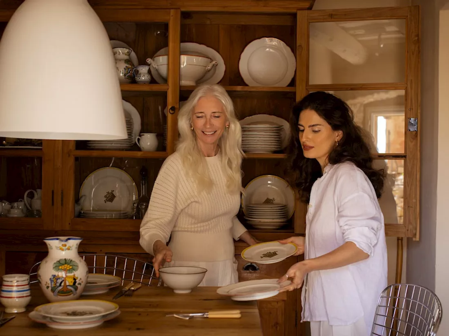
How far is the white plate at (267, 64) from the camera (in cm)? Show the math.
Endpoints: (238, 62), (296, 62)
Physical size ~ 32.2 cm
Size in pixels = 296 - 238 = 58 px
Focal length ~ 530 px
Depth = focal length * physical size / size in pixels = 530 * 32.2 / 58 = 294.2 cm
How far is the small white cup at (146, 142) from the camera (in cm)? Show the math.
Endpoints: (135, 141), (158, 141)
Physical size ~ 11.9 cm
Size in pixels = 158 - 135 = 23 px
Depth = focal length * physical size / size in pixels = 530 * 11.9 / 23 = 274.2 cm
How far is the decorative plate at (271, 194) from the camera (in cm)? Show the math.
Endpoints: (241, 197), (294, 197)
Physical size ~ 30.0 cm
Size in pixels = 294 - 241 = 53 px
Depth = focal length * physical size / size in pixels = 530 * 30.0 / 53 = 300.0 cm
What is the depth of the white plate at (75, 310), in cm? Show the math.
Endpoints: (33, 311), (117, 305)
Physical size ~ 23.8 cm
Size in pixels = sqrt((117 - 33)**2 + (311 - 305)**2) = 84 px
Depth = focal length * physical size / size in pixels = 530 * 23.8 / 84 = 150.2 cm
